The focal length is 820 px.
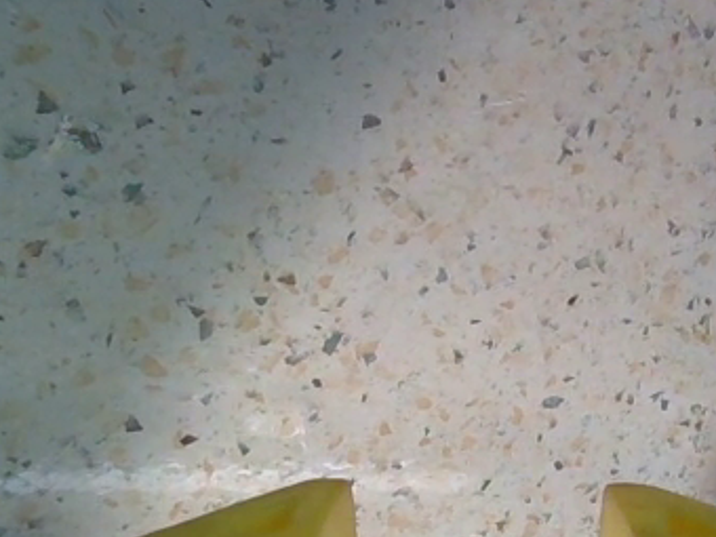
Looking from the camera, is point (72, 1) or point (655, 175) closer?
point (72, 1)

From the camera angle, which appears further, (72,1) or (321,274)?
(321,274)

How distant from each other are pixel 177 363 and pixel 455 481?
56 millimetres

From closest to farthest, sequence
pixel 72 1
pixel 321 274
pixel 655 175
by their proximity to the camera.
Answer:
1. pixel 72 1
2. pixel 321 274
3. pixel 655 175

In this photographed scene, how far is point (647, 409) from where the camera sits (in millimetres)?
164

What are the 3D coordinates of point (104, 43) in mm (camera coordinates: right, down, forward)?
(-32, -29, 108)

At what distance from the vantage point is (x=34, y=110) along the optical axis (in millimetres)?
108

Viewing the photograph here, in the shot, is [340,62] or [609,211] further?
[609,211]

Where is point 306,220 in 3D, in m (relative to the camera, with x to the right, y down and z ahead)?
(-0.007, -0.007, 0.125)

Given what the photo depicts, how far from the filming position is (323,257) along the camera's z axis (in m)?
0.128

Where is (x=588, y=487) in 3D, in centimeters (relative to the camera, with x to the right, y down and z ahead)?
(4.6, 4.4, 16.3)

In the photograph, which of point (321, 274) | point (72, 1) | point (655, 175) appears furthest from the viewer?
point (655, 175)

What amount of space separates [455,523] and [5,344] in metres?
0.083

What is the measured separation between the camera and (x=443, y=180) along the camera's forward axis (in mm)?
132

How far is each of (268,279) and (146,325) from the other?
0.060 feet

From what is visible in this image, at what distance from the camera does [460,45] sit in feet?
0.415

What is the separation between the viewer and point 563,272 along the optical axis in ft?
0.480

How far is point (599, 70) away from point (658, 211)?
0.103ft

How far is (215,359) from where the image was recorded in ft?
0.413

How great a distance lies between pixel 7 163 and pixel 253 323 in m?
0.040

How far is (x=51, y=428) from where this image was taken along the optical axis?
12.0cm

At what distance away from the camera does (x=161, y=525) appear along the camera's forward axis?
0.130m
